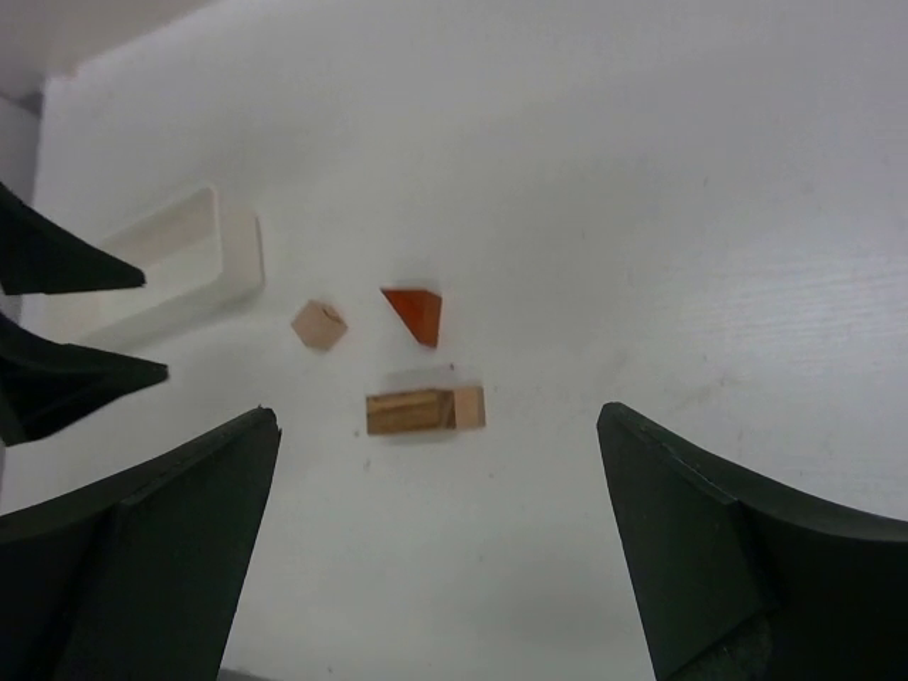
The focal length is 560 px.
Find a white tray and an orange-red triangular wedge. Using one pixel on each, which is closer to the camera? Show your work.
White tray: at (196, 248), depth: about 58.3 cm
Orange-red triangular wedge: at (417, 305), depth: about 42.5 cm
Compare the depths: 42.5 < 58.3
Answer: orange-red triangular wedge
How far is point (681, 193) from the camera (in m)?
0.380
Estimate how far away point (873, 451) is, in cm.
31.4
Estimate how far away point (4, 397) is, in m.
0.271
